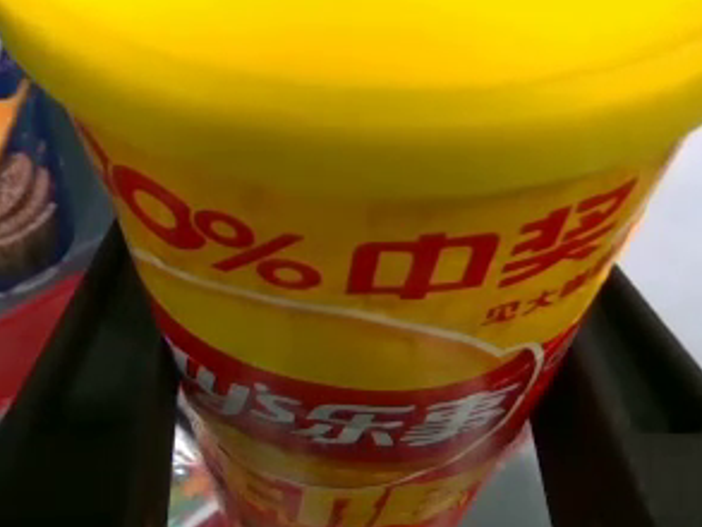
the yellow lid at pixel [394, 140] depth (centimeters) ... 4.4
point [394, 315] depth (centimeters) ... 6.1
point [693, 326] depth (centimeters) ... 159.9
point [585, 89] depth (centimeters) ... 4.4
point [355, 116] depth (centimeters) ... 4.3
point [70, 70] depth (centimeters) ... 4.6
